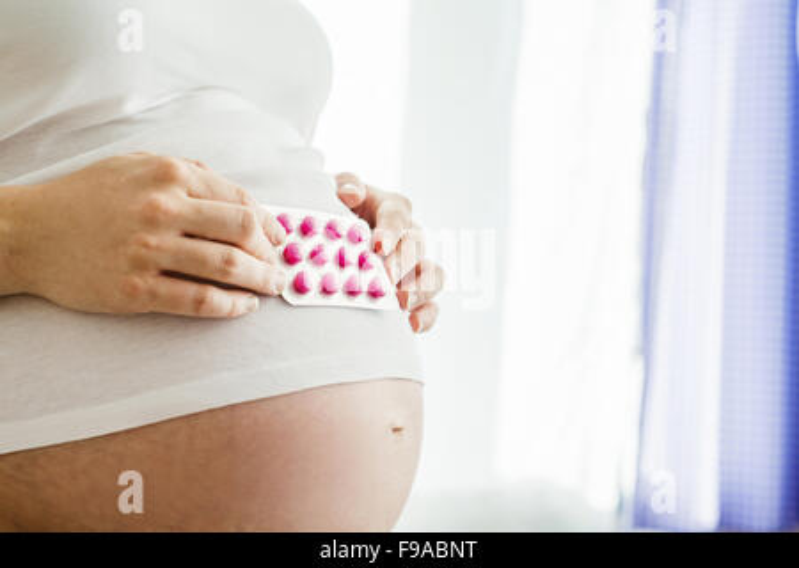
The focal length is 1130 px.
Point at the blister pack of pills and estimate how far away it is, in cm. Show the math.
Position in the image: (331, 261)
Opposite edges: (265, 206), (398, 307)
Span in pixels = √((398 - 265)² + (307 - 206)²) = 167 px
Physical span ≈ 9.5 cm
Distance from the camera = focal length × physical span / span in pixels = 1130 × 9.5 / 167 = 64.3 cm
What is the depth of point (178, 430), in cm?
57.5
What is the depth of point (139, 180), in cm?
56.9
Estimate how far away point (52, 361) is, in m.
0.582
